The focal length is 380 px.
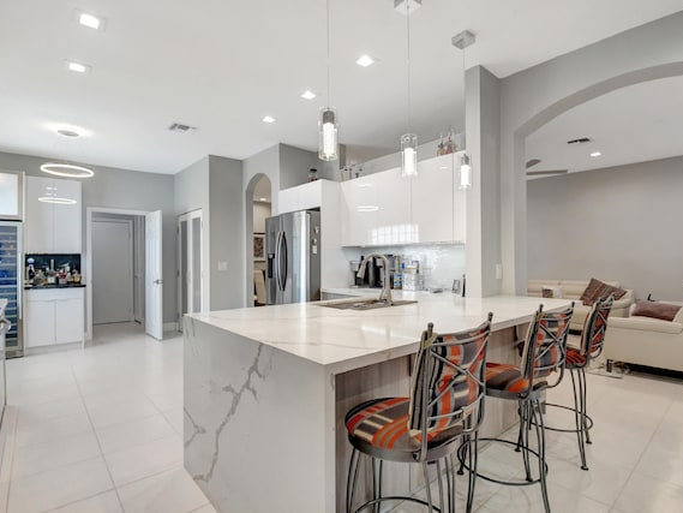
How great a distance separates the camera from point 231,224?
5875 millimetres

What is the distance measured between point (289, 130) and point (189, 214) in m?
2.66

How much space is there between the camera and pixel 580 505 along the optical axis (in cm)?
187

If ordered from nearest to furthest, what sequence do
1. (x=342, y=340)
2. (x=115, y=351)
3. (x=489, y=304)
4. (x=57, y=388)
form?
(x=342, y=340) < (x=489, y=304) < (x=57, y=388) < (x=115, y=351)

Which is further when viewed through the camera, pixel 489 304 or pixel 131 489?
pixel 489 304

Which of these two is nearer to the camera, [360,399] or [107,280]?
[360,399]

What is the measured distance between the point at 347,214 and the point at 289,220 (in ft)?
2.32

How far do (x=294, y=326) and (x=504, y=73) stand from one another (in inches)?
108

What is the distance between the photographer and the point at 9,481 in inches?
88.7

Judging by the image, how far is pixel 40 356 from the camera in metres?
5.24

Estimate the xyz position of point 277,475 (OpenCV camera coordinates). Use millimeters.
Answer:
(-241, 834, 1477)

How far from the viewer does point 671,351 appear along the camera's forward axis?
3.65 m

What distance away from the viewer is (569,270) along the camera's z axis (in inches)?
294

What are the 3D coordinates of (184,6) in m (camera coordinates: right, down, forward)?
(-0.96, -1.53, 2.39)

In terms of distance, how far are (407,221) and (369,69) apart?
144 centimetres

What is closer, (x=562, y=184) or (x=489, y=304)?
(x=489, y=304)

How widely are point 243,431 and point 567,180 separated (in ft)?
26.0

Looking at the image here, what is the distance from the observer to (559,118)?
4.33 m

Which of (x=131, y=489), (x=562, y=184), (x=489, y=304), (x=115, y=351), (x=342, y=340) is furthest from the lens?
(x=562, y=184)

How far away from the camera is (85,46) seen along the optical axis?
2826 mm

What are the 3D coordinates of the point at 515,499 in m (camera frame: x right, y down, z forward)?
(0.89, 1.24, 1.93)

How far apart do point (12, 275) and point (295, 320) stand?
16.6ft

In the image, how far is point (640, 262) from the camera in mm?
6528
